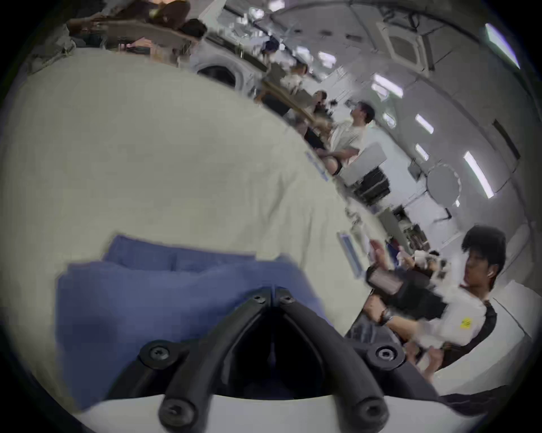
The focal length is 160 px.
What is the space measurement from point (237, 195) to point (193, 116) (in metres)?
0.219

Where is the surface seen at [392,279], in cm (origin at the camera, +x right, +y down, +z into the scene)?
(16.8, 8.7, 17.1)

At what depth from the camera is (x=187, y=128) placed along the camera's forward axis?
23.4 centimetres

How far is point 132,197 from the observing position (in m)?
0.119

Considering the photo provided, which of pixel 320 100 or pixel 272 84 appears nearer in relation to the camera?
pixel 272 84

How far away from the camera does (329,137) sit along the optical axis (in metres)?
1.481

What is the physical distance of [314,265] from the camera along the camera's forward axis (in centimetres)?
26.7

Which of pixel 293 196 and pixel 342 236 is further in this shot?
pixel 342 236

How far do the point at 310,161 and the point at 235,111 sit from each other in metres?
0.372

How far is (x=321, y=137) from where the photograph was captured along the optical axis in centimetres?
153.1

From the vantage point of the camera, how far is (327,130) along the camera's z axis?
4.924 feet

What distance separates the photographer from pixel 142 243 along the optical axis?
107 millimetres

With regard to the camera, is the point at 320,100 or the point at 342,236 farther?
the point at 320,100

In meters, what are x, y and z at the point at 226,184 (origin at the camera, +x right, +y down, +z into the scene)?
(-0.064, -0.047, 0.224)

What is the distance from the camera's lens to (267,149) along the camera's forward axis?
0.409 m

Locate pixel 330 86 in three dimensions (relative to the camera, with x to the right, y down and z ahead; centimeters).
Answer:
(224.9, -494.6, 447.0)

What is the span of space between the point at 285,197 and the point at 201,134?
20.3 cm

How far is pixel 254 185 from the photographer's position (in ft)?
0.885

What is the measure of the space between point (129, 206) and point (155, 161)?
7.5 cm

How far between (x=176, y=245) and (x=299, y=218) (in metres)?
0.231

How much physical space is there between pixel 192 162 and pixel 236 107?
410 millimetres

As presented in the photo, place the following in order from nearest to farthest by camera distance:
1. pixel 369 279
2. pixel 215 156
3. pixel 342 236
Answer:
pixel 369 279, pixel 215 156, pixel 342 236

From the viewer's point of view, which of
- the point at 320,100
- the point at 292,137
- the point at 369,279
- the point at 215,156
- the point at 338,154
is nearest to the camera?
the point at 369,279
